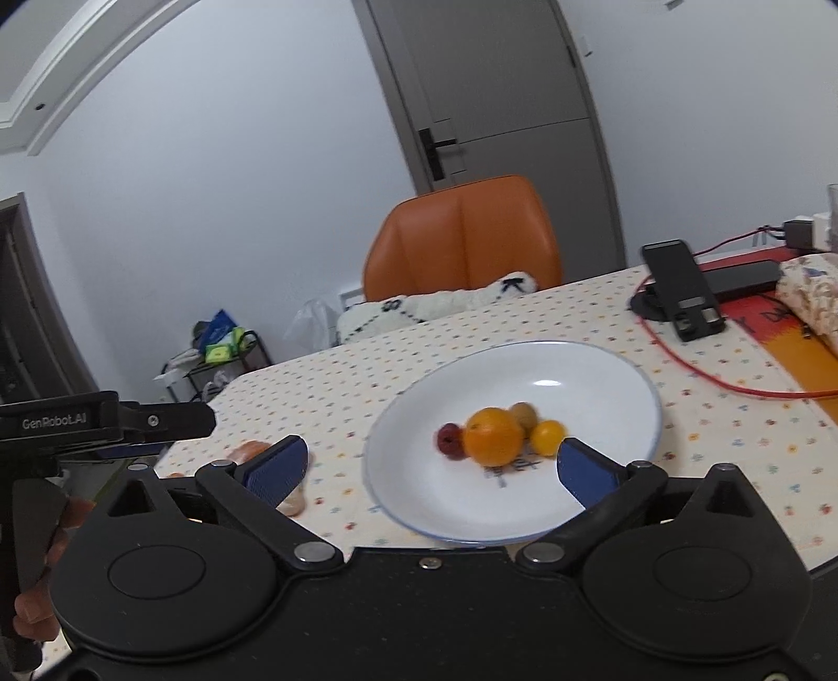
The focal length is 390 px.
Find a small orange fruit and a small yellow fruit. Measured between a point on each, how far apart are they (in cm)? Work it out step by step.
Small orange fruit: pixel (493, 436), depth: about 25.1 cm
Small yellow fruit: pixel (545, 438), depth: about 25.6 cm
Offset in the image plane: about 3.8 cm
Depth offset = 25.6 - 25.1 = 0.5 cm
Straight-line distance = sqrt(offset in the image plane^2 + depth offset^2) = sqrt(3.8^2 + 0.5^2) = 3.8 cm
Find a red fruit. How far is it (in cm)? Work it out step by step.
Position in the image: (449, 436)
Edges: (446, 423), (452, 459)
Size in pixels = sqrt((452 - 446)^2 + (459 - 423)^2) = 36 px
Physical size: about 2.8 cm
Distance = focal length * physical size / size in pixels = 390 * 2.8 / 36 = 30.3 cm
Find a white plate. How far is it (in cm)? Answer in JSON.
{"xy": [589, 388], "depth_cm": 29.1}
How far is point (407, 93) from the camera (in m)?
1.44
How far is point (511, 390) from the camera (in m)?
0.33
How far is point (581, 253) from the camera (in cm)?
172.9
